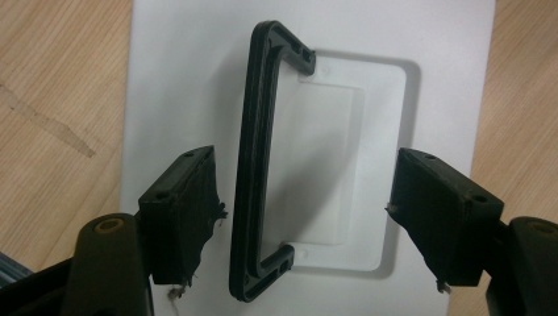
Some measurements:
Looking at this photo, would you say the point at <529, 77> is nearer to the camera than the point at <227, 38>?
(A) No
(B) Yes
A
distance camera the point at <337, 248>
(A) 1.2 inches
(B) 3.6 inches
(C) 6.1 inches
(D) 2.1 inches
C
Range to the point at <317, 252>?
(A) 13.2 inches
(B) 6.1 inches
B
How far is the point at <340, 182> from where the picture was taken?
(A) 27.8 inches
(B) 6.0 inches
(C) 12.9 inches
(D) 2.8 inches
B
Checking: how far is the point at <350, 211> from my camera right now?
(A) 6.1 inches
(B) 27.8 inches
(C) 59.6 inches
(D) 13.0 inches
A
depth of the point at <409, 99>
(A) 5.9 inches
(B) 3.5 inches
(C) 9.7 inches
A
